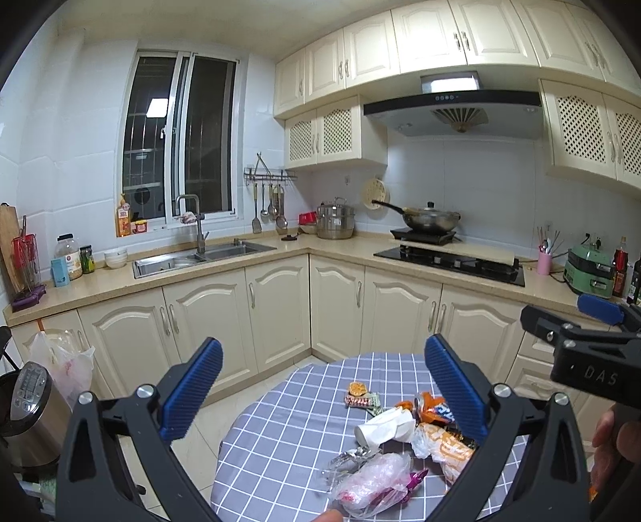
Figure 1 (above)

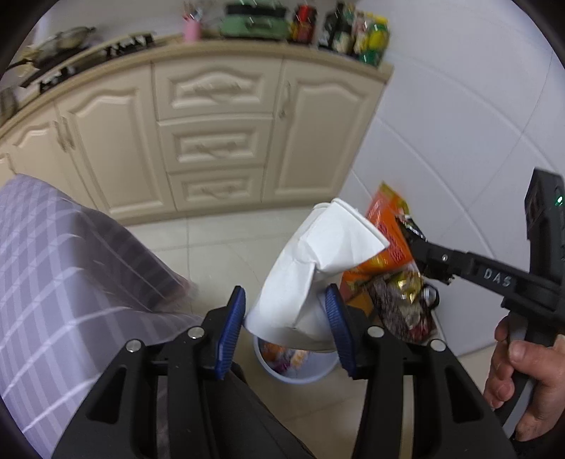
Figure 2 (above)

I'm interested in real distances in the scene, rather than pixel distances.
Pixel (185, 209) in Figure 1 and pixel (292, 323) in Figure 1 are 1.1 metres apart.
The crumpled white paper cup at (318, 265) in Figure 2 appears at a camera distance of 0.1 metres.
